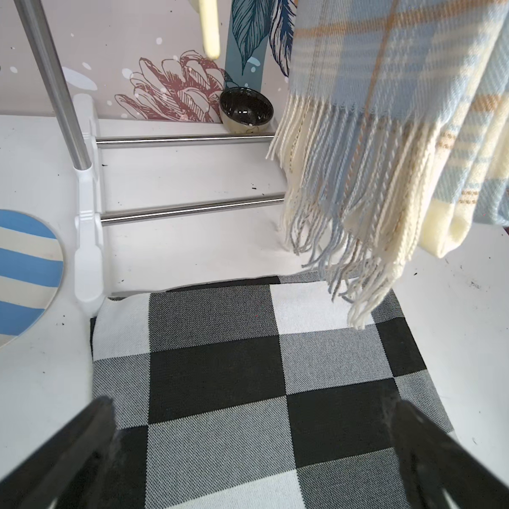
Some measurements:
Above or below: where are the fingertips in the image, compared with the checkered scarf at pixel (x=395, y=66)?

The fingertips appear below the checkered scarf at pixel (x=395, y=66) in the image.

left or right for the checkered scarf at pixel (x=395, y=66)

Pretty sure it's right.

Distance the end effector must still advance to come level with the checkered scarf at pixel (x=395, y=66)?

I'd say 17.6 centimeters.

